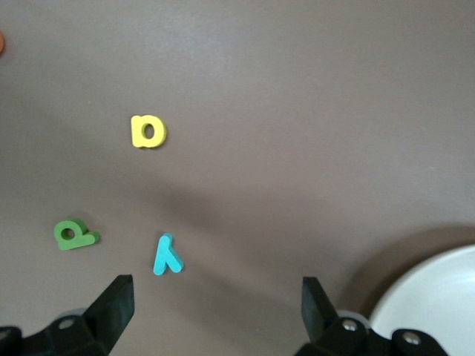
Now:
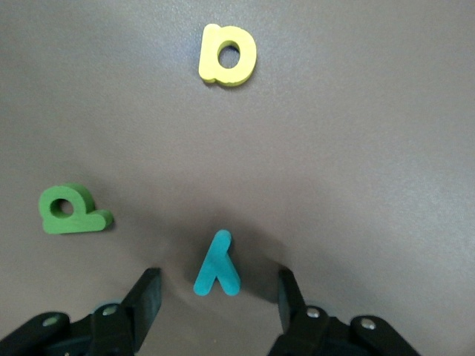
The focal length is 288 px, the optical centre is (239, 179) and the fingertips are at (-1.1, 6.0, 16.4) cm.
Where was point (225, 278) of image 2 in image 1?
[172, 262]
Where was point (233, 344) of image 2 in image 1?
[186, 303]
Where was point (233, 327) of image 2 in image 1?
[184, 292]
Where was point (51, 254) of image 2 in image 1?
[66, 262]
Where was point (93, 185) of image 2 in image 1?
[84, 216]
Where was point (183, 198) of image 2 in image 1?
[139, 216]
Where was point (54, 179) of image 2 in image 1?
[61, 217]
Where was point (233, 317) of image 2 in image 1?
[182, 285]
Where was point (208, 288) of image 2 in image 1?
[162, 270]
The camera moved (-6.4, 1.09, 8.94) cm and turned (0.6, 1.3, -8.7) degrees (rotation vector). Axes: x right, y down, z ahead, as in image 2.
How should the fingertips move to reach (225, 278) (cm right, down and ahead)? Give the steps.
Same point in image 1: (172, 262)
Lens distortion: small
Corrected for the turn = (172, 262) rotated by (-0.6, -1.3, 8.7) degrees = (153, 254)
Disparity in x = 153 − 225 = -72 px
Pixels from centre = 153 − 239 = -86 px
Depth = (focal length × move right − pixels from centre × move ahead) ÷ disparity = (288 × (-6.4) − (-86) × 8.94) ÷ (-72) = (-1843.2 − (-768.84)) ÷ (-72) = -1074.36 ÷ (-72) = 14.9 cm
Right of the camera = (x − centre x) × depth ÷ focal length = (225 − 239) × 14.9 ÷ 288 = -0.7 cm
Down from the camera = (y − centre y) × depth ÷ focal length = (278 − 179) × 14.9 ÷ 288 = 5.1 cm
From the fingertips = (right, down, depth) − fingertips = (-0.7, 5.1, 14.9) − (-1.1, 6.0, 16.4) = (0.4, -0.9, -1.5) cm
Would the fingertips close on that exact spot? yes
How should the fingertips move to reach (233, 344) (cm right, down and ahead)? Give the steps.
Same point in image 1: (186, 303)
Lens distortion: small
Corrected for the turn = (186, 303) rotated by (-0.6, -1.3, 8.7) degrees = (160, 297)
Disparity in x = 160 − 233 = -73 px
Pixels from centre = 160 − 239 = -79 px
Depth = (focal length × move right − pixels from centre × move ahead) ÷ disparity = (288 × (-6.4) − (-79) × 8.94) ÷ (-73) = (-1843.2 − (-706.26)) ÷ (-73) = -1136.94 ÷ (-73) = 15.6 cm
Right of the camera = (x − centre x) × depth ÷ focal length = (233 − 239) × 15.6 ÷ 288 = -0.3 cm
Down from the camera = (y − centre y) × depth ÷ focal length = (344 − 179) × 15.6 ÷ 288 = 8.9 cm
From the fingertips = (right, down, depth) − fingertips = (-0.3, 8.9, 15.6) − (-1.1, 6.0, 16.4) = (0.8, 2.9, -0.8) cm
Would the fingertips close on that exact spot? no
